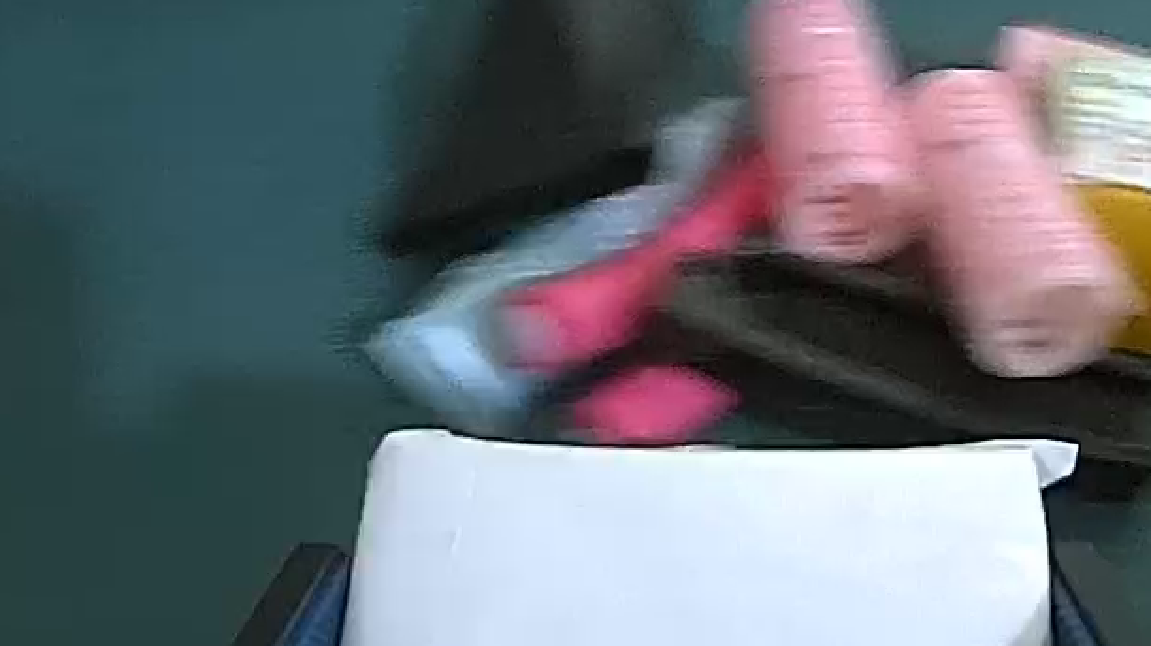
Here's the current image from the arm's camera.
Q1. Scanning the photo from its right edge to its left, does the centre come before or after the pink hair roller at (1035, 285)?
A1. After.

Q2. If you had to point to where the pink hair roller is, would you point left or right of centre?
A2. Right.

